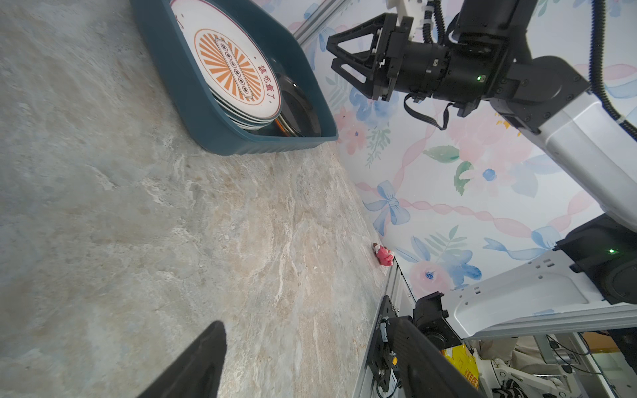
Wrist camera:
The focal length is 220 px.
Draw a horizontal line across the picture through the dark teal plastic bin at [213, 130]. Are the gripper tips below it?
Yes.
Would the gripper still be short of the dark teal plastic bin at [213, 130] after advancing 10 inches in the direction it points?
No.
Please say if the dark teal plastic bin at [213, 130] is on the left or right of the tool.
Left.
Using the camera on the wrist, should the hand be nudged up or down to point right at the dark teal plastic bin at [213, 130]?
Up.
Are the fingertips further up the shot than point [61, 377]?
Yes.
